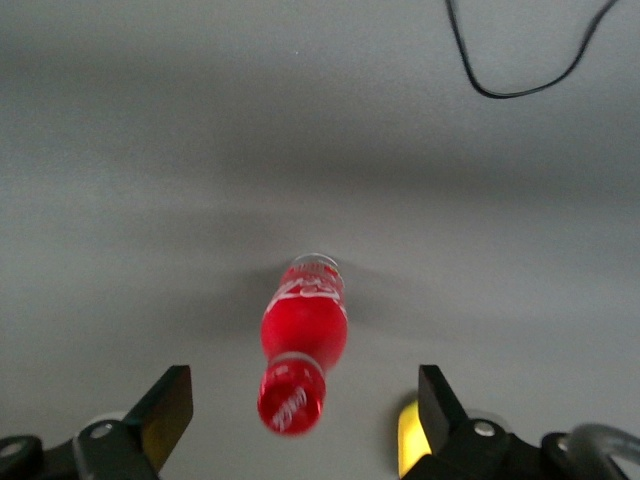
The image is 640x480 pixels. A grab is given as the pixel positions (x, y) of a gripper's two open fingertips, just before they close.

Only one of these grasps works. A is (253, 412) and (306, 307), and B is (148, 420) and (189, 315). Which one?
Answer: A

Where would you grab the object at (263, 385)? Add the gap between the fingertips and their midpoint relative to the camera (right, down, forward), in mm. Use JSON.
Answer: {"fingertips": [[245, 359], [346, 377]], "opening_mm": 49, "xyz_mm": [-13, 61, 182]}

